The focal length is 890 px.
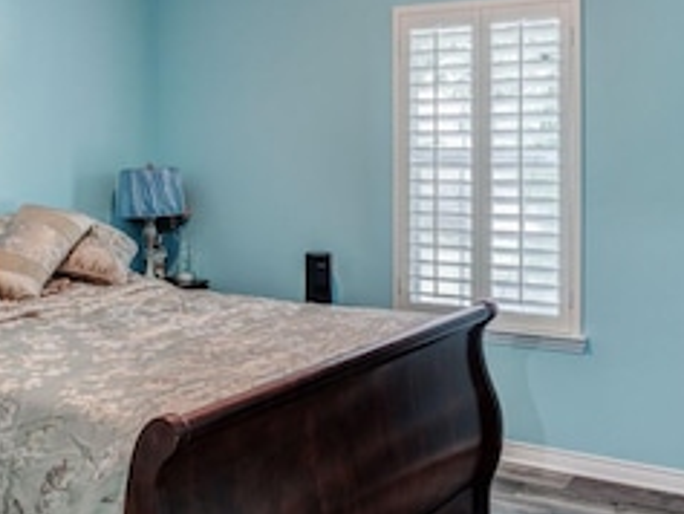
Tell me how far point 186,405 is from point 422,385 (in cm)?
105

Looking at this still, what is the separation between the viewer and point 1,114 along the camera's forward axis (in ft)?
14.1

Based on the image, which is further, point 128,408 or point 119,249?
point 119,249

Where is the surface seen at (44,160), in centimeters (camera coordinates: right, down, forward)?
(-153, -51, 453)

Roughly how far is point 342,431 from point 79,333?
102 cm

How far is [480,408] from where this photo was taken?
3301mm

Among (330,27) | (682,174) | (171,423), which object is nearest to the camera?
(171,423)

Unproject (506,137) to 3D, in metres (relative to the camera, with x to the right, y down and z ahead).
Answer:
(0.76, -0.57, 4.06)

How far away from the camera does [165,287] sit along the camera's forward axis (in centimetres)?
392

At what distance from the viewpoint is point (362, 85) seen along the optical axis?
175 inches

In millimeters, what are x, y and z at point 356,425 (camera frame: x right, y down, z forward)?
(42, 464, 2578)

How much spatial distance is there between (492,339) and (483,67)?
127cm

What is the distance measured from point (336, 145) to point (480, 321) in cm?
167

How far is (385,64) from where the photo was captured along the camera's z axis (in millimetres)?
4365

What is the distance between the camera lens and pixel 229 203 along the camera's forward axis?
495cm

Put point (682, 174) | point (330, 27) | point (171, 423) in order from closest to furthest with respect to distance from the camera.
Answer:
1. point (171, 423)
2. point (682, 174)
3. point (330, 27)

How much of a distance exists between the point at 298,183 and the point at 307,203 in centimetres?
12

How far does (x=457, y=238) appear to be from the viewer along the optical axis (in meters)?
4.27

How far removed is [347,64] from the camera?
4481mm

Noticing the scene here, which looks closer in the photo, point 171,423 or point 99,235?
point 171,423

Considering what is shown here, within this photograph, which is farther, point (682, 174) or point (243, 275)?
point (243, 275)

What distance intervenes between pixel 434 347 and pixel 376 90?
1.79 m

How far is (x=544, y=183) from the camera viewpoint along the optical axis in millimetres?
3990
